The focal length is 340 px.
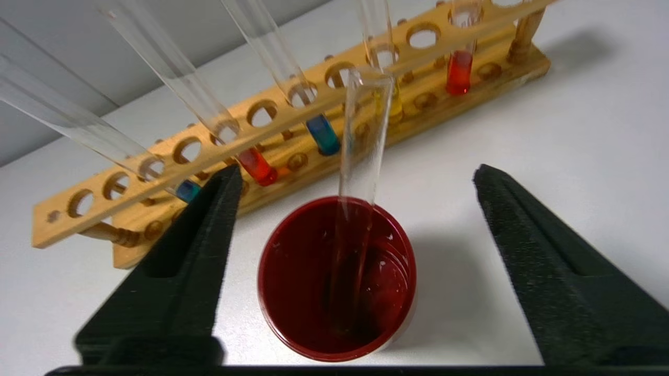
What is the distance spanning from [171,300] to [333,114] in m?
0.247

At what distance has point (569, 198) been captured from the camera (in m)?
0.240

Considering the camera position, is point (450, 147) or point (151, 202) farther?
point (151, 202)

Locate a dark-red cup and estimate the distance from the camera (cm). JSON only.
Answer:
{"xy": [292, 292], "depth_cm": 20.0}

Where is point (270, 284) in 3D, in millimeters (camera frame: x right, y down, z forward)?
(-33, 54, 182)

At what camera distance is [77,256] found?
1.126ft

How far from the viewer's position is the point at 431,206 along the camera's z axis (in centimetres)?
26.7

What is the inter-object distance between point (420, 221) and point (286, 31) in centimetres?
28.6

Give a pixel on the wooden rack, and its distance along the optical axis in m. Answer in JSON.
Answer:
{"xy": [523, 62], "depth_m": 0.281}

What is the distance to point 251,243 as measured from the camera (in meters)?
0.295

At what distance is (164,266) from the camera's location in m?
0.080

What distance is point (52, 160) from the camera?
0.421 meters

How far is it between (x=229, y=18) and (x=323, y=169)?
23.7 cm

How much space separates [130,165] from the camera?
8.68 inches

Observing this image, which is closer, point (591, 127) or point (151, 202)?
point (591, 127)

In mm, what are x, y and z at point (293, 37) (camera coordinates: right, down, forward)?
(-44, -175, 398)

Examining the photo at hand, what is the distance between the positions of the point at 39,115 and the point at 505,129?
30.9 cm

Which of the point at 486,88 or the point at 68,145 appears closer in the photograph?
the point at 486,88

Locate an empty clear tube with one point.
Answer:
(364, 136)

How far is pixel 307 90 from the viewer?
0.725ft
